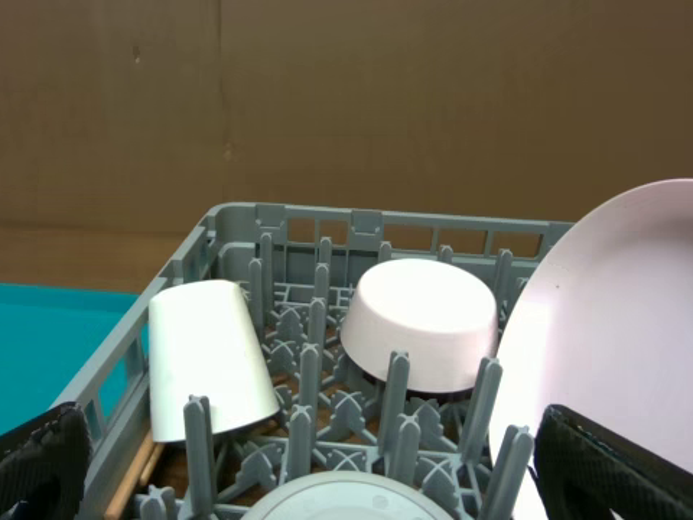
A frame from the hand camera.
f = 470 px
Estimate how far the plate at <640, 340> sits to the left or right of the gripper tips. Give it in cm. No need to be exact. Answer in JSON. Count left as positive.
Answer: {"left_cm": -17}
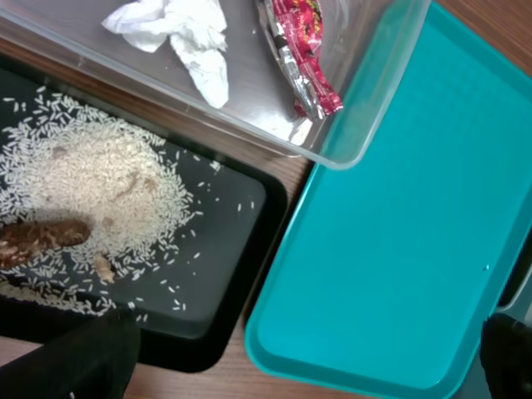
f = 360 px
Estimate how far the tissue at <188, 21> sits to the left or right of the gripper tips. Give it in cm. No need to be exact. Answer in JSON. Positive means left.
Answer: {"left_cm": 9}
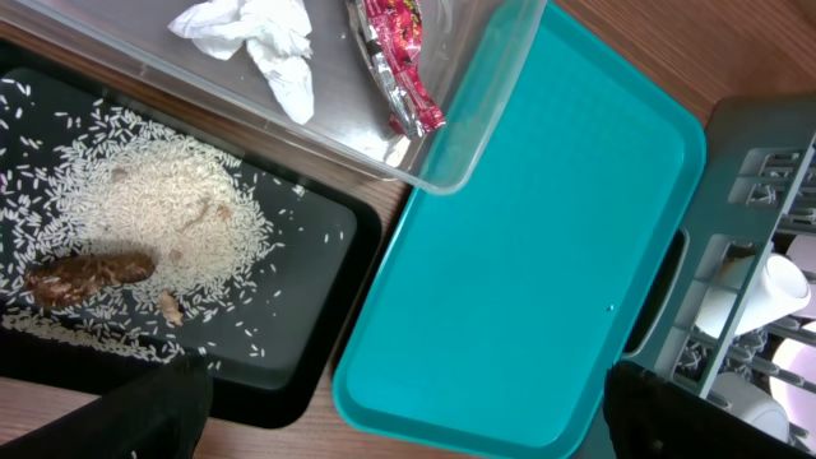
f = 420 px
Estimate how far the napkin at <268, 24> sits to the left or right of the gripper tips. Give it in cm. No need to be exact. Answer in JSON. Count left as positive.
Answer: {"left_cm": 9}
